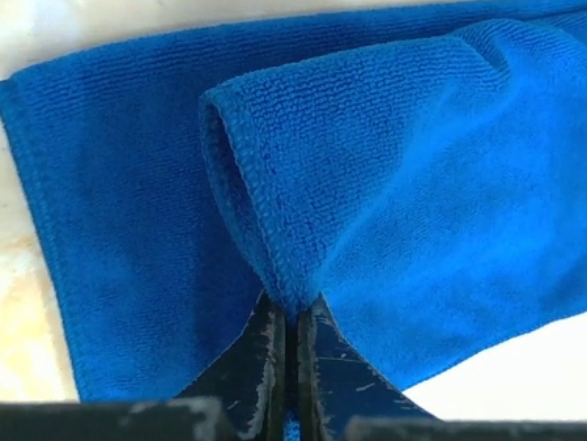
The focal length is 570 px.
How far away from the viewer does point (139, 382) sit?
0.619 ft

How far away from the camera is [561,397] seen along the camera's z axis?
342mm

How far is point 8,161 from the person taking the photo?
0.157m

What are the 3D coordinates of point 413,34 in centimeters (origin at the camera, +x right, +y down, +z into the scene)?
(4.4, -6.7, 20.5)

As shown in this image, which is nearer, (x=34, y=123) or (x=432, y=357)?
(x=34, y=123)

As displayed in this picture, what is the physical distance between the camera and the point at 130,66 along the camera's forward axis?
0.161 m

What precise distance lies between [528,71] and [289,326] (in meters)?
0.161

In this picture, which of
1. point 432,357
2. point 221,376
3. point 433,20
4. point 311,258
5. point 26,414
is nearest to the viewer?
point 26,414

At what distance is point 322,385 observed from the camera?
0.085 meters

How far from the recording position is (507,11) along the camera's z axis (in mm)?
227

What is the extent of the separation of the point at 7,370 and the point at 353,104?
0.132 metres

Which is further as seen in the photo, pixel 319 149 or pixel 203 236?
pixel 203 236

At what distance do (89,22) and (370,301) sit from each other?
0.137 m

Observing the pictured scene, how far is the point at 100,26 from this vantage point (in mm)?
159

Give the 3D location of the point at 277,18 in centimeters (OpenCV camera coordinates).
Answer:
(-0.5, -6.5, 18.2)

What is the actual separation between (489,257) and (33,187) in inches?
7.25

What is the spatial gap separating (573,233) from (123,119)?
0.717ft

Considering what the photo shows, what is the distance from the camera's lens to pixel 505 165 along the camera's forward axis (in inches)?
9.27

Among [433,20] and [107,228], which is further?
[433,20]

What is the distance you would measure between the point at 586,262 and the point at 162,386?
21.8cm

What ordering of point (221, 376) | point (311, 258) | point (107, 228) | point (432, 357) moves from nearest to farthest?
point (221, 376)
point (311, 258)
point (107, 228)
point (432, 357)

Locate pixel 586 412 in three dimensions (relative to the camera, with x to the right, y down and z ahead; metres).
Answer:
(0.191, 0.126, 0.363)

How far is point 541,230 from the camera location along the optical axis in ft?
0.853
